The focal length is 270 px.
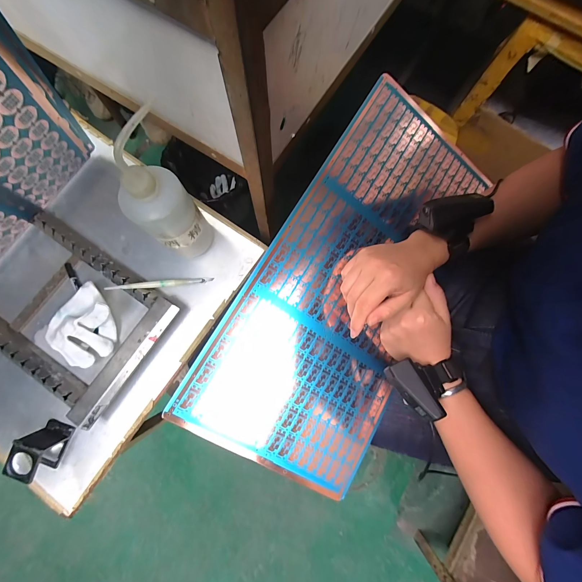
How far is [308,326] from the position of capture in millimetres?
336

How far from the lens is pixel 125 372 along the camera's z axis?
0.374 meters

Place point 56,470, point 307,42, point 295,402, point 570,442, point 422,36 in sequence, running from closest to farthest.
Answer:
1. point 570,442
2. point 307,42
3. point 295,402
4. point 56,470
5. point 422,36

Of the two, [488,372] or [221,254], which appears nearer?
[488,372]

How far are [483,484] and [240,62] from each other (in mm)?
444

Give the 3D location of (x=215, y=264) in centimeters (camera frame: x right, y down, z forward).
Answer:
(-12.2, -4.2, 43.6)

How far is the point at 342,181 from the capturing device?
0.341 metres

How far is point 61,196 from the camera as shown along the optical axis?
1.473 feet

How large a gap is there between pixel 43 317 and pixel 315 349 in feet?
1.357

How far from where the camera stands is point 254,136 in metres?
0.259

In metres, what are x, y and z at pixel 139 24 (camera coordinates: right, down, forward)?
(-0.134, -0.237, 0.240)

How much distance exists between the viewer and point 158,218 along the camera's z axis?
30.9 centimetres

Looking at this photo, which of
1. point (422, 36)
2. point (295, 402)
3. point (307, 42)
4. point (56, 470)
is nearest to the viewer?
point (307, 42)

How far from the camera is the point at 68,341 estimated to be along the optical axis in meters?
0.383

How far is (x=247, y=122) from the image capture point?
0.244 meters

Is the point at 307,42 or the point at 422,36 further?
the point at 422,36

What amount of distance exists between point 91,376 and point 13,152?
0.973ft

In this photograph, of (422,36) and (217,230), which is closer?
(217,230)

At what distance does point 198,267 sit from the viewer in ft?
1.428

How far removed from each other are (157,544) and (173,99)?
1053mm

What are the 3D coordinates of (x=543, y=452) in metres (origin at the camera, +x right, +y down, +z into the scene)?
(0.220, 0.141, 0.237)

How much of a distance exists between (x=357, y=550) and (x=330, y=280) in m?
0.927

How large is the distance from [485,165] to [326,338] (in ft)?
2.457
